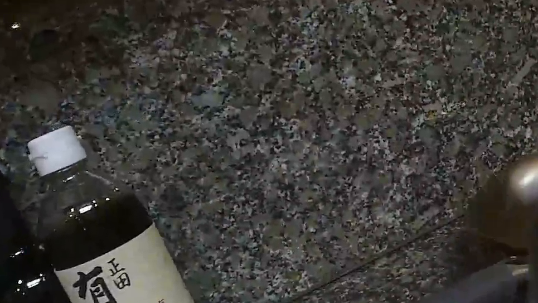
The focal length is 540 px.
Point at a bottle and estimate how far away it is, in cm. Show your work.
Position in the image: (96, 231)
Endpoints: (57, 273), (153, 224)
Size in pixels = √((153 - 57)² + (273 - 224)²) = 108 px
True size ≈ 6.4 cm
Depth = focal length · true size / size in pixels = 540 · 6.4 / 108 = 32.0 cm
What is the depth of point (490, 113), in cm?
50.8
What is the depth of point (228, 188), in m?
0.443
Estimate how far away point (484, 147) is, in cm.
51.3
